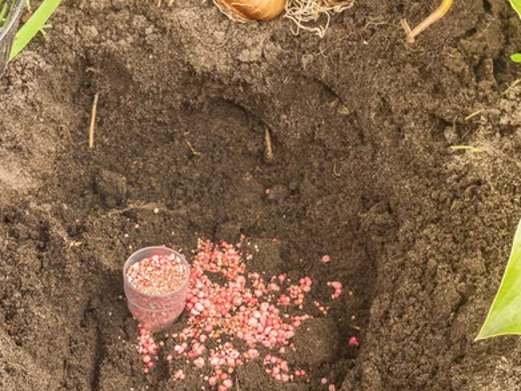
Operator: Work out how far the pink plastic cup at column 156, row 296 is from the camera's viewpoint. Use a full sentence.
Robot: The depth of the pink plastic cup at column 156, row 296 is 75.1 cm.
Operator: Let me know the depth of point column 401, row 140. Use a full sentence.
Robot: The range from the camera to point column 401, row 140 is 78.3 cm.
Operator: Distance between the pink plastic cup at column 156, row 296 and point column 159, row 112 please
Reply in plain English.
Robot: Straight-line distance, the pink plastic cup at column 156, row 296 to point column 159, row 112: 13.5 cm.
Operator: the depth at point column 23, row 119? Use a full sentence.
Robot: Point column 23, row 119 lies at roughly 79.1 cm from the camera.
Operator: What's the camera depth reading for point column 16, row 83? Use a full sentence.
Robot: Relative to the camera, point column 16, row 83 sits at a depth of 79.1 cm.
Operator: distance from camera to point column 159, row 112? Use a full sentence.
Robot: The camera is separated from point column 159, row 112 by 82.8 cm.
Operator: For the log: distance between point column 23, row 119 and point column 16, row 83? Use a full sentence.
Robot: The Euclidean distance from point column 23, row 119 to point column 16, row 83 measures 2.2 cm.
